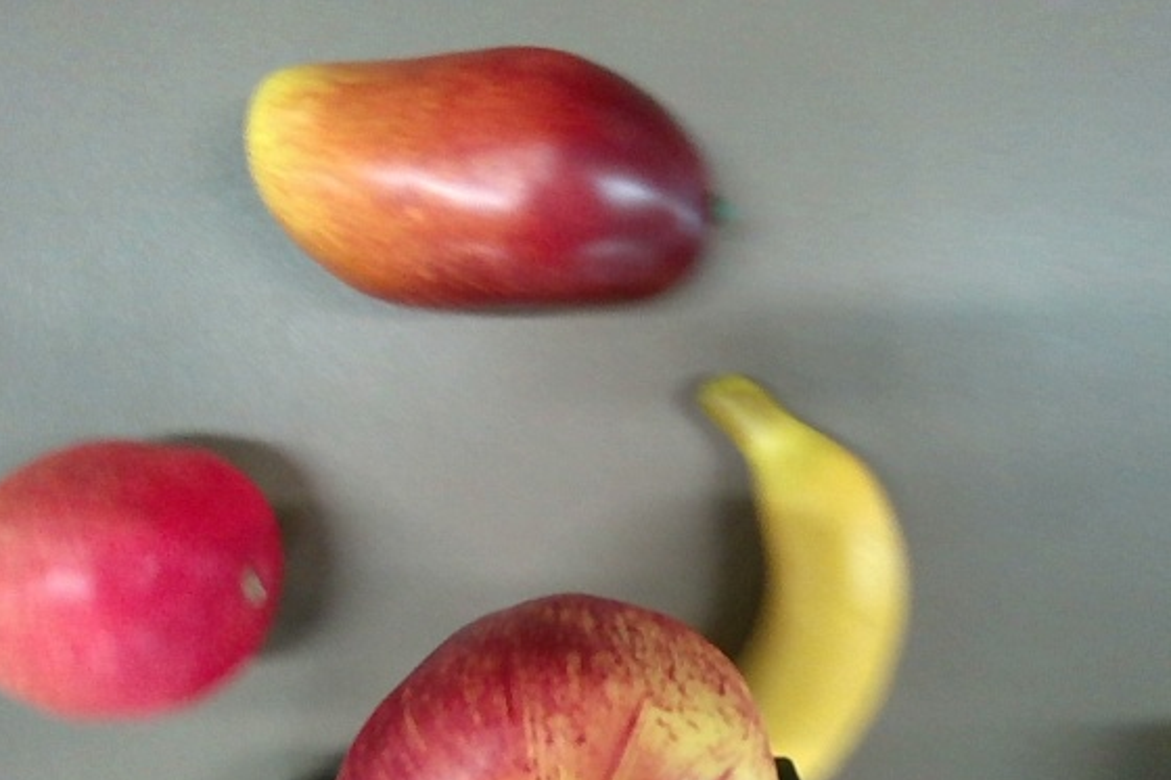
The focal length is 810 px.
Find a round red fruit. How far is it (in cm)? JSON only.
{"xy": [113, 576], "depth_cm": 19.4}
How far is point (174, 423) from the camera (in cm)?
25.2
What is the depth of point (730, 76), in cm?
24.0
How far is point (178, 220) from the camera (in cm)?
23.9
